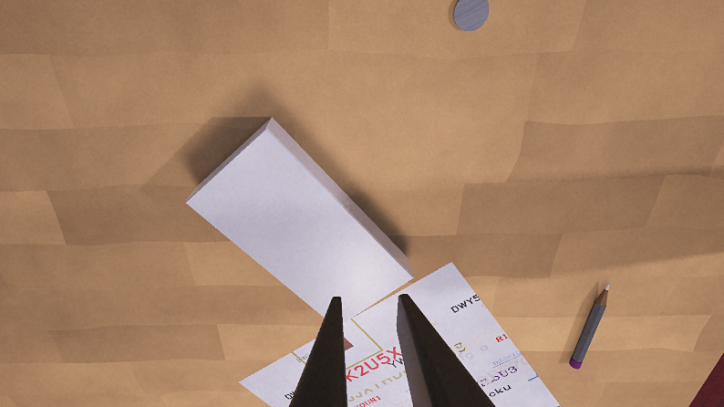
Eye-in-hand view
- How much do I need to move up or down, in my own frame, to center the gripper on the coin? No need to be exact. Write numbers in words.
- Up nine centimetres.
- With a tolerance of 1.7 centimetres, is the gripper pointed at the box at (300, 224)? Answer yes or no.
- No.
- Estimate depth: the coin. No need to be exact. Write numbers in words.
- Nineteen centimetres.
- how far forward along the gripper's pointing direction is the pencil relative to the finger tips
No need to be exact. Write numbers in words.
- Twelve centimetres.
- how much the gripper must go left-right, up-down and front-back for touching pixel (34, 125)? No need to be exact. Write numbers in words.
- Left eighteen centimetres / up three centimetres / forward thirteen centimetres.
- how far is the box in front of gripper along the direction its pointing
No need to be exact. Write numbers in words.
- Ten centimetres.
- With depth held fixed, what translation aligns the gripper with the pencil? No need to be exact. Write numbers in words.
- Right nineteen centimetres / down fourteen centimetres.
